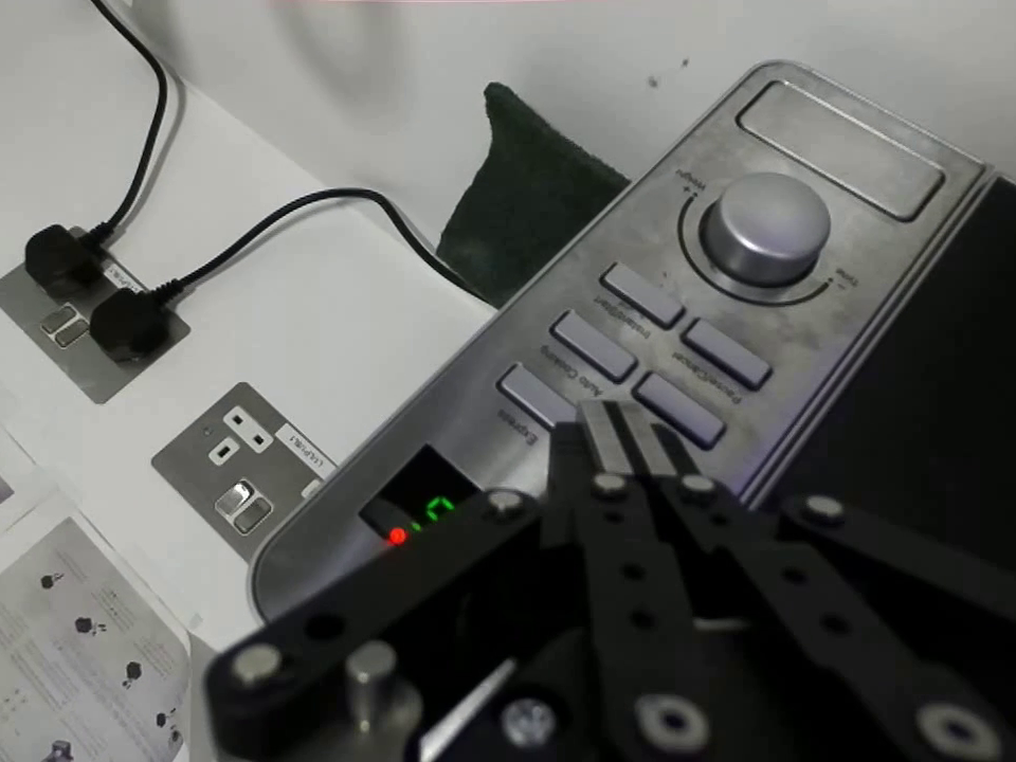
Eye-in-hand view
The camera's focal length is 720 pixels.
Cropping in from just one edge, from which edge, top or bottom, would the knob at column 769, row 229 survive longer than the display at column 435, row 483? Answer: bottom
Suppose a laser rangefinder on the camera measures both. Which reflection returns later, the socket at column 216, row 450 or the knob at column 769, row 229? Answer: the socket
